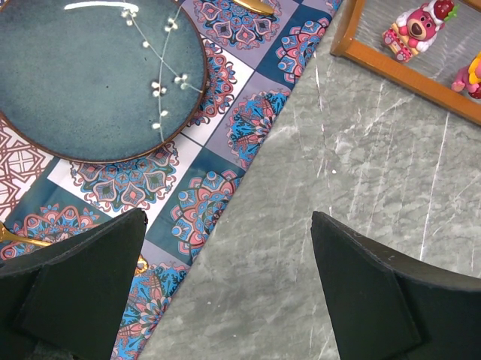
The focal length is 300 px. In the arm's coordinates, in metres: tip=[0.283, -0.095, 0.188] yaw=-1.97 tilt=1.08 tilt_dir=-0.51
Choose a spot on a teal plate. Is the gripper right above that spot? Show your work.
Teal plate: at (79, 70)
Where the gripper would land: (201, 227)
Offset right in the picture ≈ -0.136 m
Offset up in the picture ≈ 0.160 m
Picture right, in the arm's axes = (cos(yaw), sin(yaw)) = (cos(-1.97), sin(-1.97)) = (-0.389, -0.921)
Picture up, in the arm's axes = (-sin(yaw), cos(yaw)) = (0.921, -0.389)
Move = offset right × picture right + offset up × picture up = -0.136 × (-0.389, -0.921) + 0.160 × (0.921, -0.389) = (0.200, 0.063) m
Target = tip + move = (0.283, -0.095) + (0.200, 0.063) = (0.483, -0.032) m
Length of the move = √(0.200² + 0.063²) = 0.210 m
Lined up (within 0.02 m)? 0.210 ≥ 0.02, so no
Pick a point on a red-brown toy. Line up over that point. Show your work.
Red-brown toy: at (409, 37)
Where the gripper would land: (201, 227)
Offset right in the picture ≈ 0.237 m
Offset up in the picture ≈ 0.228 m
Picture right, in the arm's axes = (cos(yaw), sin(yaw)) = (cos(-1.97), sin(-1.97)) = (-0.389, -0.921)
Picture up, in the arm's axes = (-sin(yaw), cos(yaw)) = (0.921, -0.389)
Move = offset right × picture right + offset up × picture up = 0.237 × (-0.389, -0.921) + 0.228 × (0.921, -0.389) = (0.118, -0.307) m
Target = tip + move = (0.283, -0.095) + (0.118, -0.307) = (0.401, -0.402) m
Length of the move = √(0.118² + (-0.307)²) = 0.329 m
Lined up already (within 0.02 m)? 0.329 ≥ 0.02, so no
